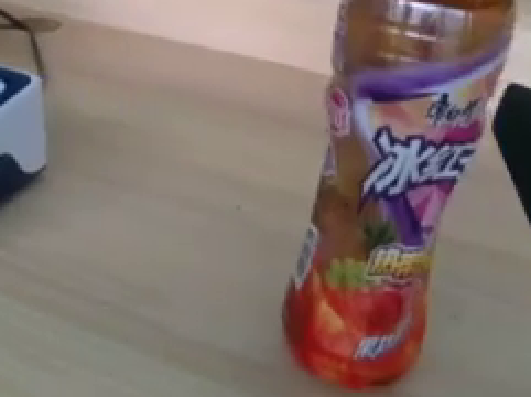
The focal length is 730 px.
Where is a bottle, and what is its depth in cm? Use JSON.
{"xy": [419, 60], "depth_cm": 24.7}
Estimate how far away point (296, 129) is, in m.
0.556
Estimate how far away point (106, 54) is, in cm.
68.0
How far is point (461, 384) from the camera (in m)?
0.332
